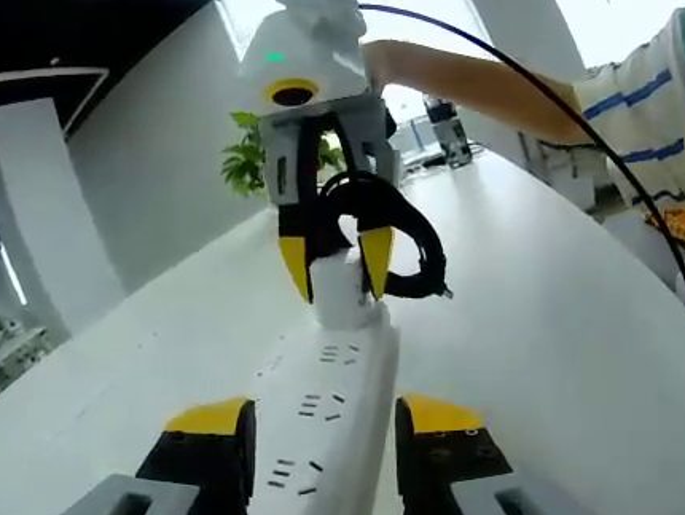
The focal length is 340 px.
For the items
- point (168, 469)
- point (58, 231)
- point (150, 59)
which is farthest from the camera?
point (150, 59)

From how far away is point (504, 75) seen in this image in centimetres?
24.4

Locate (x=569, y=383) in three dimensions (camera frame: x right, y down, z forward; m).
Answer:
(0.120, 0.066, 0.139)

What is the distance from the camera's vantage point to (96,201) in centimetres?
278.7

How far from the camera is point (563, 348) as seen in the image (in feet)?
0.54

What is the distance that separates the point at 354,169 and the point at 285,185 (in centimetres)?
5.0

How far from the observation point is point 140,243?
283.4 centimetres

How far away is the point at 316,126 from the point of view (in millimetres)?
224

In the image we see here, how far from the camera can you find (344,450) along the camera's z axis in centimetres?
14.5

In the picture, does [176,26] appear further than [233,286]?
Yes

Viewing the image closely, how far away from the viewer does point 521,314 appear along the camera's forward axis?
21.0 centimetres

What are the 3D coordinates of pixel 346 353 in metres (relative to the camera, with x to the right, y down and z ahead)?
(0.003, 0.062, 0.213)

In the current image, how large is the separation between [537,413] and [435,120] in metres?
0.73

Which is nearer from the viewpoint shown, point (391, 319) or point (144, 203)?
point (391, 319)

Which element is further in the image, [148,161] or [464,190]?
[148,161]

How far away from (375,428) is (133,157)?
3160 mm

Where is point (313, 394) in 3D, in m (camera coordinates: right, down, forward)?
(-0.016, 0.079, 0.182)

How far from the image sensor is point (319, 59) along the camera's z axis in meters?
0.16

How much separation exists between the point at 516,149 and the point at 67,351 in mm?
2489

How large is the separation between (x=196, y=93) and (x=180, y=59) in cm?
34.8

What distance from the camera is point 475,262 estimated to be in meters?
0.31

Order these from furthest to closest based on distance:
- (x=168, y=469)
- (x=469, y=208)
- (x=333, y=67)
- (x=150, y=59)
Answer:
(x=150, y=59)
(x=469, y=208)
(x=333, y=67)
(x=168, y=469)

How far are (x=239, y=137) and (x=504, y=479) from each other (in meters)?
2.52
